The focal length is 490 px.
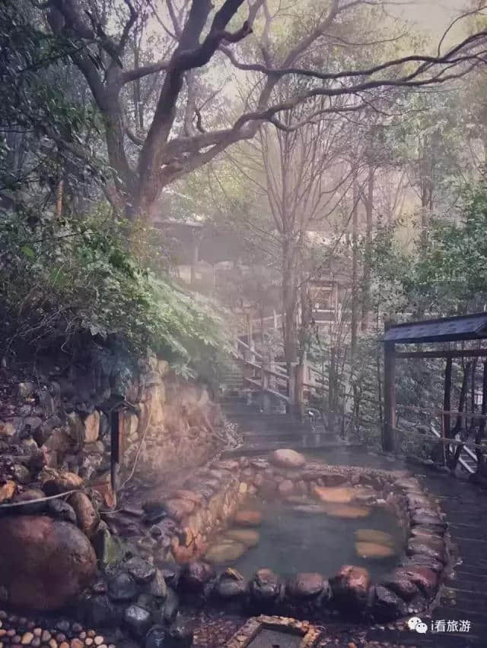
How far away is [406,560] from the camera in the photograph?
5.03 m

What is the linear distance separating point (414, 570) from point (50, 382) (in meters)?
4.13

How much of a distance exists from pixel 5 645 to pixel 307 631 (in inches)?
89.2

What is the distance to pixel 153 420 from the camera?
7277 mm

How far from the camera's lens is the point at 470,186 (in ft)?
30.9

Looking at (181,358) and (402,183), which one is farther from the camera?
(402,183)

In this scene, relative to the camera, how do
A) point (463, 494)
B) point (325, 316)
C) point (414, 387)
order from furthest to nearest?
1. point (325, 316)
2. point (414, 387)
3. point (463, 494)

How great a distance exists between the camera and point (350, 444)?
9797mm

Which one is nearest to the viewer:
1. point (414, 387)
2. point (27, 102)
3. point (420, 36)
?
point (27, 102)

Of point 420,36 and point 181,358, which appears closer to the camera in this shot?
point 181,358

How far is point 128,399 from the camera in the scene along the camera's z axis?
639 cm

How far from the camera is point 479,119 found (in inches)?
533

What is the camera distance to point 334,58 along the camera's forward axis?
12781 mm

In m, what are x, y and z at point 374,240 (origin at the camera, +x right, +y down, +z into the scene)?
(3.09, -1.98, 11.55)

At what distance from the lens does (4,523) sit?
3.78m

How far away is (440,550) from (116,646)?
3363mm

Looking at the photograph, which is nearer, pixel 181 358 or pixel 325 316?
pixel 181 358

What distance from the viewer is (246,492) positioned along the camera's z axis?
783 centimetres

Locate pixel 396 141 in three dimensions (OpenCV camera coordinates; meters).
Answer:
(4.09, -4.88, 13.02)

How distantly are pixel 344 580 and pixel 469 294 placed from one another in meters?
6.52

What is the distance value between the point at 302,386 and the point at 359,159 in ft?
22.6

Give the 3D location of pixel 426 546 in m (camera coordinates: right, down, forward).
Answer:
(1.95, 2.38, 5.20)

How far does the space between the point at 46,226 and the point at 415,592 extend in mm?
4833
